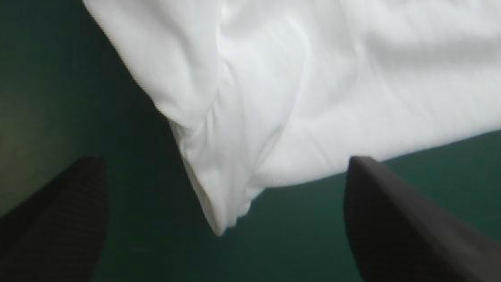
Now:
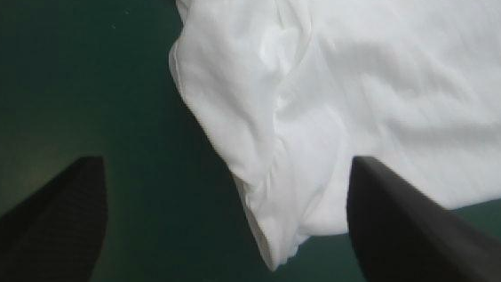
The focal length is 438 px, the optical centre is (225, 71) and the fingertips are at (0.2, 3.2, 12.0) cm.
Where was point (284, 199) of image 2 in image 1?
[230, 144]
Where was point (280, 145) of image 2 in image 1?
[225, 71]
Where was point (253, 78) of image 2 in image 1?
out of view
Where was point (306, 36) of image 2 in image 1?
out of view
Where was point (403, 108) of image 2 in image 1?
[387, 19]
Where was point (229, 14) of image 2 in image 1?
out of view
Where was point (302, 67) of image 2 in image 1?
out of view
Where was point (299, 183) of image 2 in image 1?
[251, 122]
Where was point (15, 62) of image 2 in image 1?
out of view
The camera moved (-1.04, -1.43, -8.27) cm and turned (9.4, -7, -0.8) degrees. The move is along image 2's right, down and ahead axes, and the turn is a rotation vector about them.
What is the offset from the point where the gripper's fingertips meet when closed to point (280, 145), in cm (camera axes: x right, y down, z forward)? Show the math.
Same point in image 1: (225, 71)
Lens distortion: small
Corrected for the turn = (225, 71) rotated by (-9.4, 7, 0.8) degrees = (279, 144)
Shift in x = 279 - 280 = -1 px, too small to triangulate
Depth ~ 26.2 cm
Right of the camera = (x - centre x) * depth / focal length = (280 - 225) * 26.2 / 438 = 3.3 cm
Down from the camera = (y - centre y) * depth / focal length = (145 - 71) * 26.2 / 438 = 4.4 cm
Offset = (right, down, depth) - fingertips = (3.3, 4.4, 26.2) - (0.2, 3.2, 12.0) = (3.1, 1.2, 14.2) cm
Would closing now pinch that exact spot? no
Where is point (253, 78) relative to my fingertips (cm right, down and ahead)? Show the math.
Same point in image 1: out of view, so can't triangulate
Depth ~ 25.2 cm
Right of the camera = (x - centre x) * depth / focal length = (253 - 225) * 25.2 / 438 = 1.6 cm
Down from the camera = (y - centre y) * depth / focal length = (78 - 71) * 25.2 / 438 = 0.4 cm
Offset = (right, down, depth) - fingertips = (1.6, 0.4, 25.2) - (0.2, 3.2, 12.0) = (1.4, -2.8, 13.2) cm
Would closing now pinch that exact spot? no
